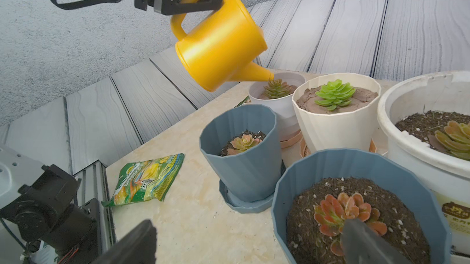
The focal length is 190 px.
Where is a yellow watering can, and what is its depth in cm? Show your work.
Pixel: (217, 50)
Opposite edges: (175, 44), (257, 25)
Size in pixels = √((257 − 175)² + (44 − 25)²) = 84 px
Actual size ≈ 12.4 cm
Distance from the camera = focal length × actual size ÷ size in pixels = 190 × 12.4 ÷ 84 = 28.0 cm
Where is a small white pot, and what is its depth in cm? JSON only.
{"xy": [344, 129], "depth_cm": 27.8}
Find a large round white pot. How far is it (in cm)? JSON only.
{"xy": [468, 91], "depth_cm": 23.6}
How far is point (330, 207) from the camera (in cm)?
19.3
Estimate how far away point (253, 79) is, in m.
0.344
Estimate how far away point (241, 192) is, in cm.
32.0
